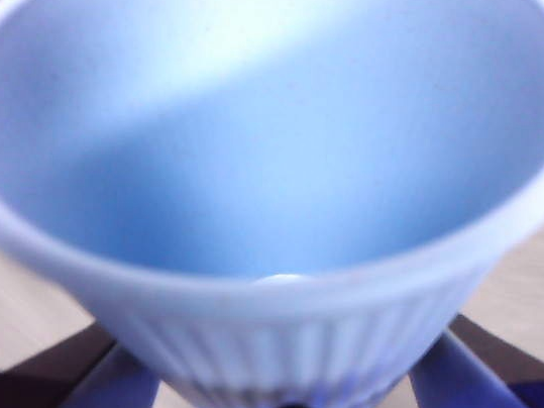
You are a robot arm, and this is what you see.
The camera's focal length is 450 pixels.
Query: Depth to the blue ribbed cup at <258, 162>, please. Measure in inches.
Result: 5.2 in
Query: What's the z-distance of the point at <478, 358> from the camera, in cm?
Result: 7.9 cm
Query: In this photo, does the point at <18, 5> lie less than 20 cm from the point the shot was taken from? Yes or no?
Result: Yes
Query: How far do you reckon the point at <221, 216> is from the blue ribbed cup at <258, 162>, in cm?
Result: 2.2 cm
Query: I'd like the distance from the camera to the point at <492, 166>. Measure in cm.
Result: 8.4 cm
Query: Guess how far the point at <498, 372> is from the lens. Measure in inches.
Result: 2.9 in
